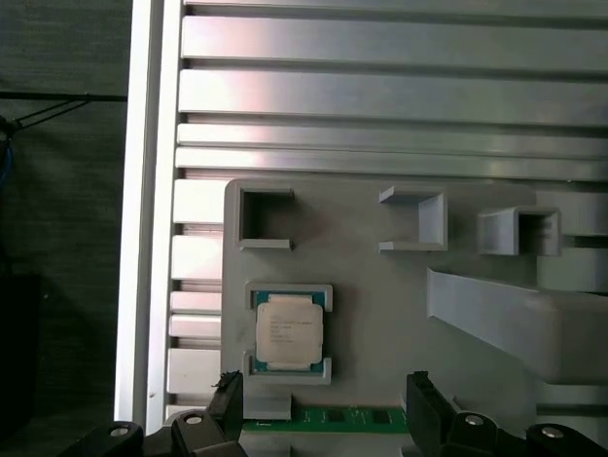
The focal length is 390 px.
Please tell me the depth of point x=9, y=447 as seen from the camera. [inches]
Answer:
about 42.1 in
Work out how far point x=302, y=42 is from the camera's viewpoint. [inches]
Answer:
about 11.0 in
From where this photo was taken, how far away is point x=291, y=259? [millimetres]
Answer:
about 267 mm
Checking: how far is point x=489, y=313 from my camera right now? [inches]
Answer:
about 7.0 in
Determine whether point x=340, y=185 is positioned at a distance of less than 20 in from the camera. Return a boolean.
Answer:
true
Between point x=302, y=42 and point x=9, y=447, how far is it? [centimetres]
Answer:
about 137.3 cm
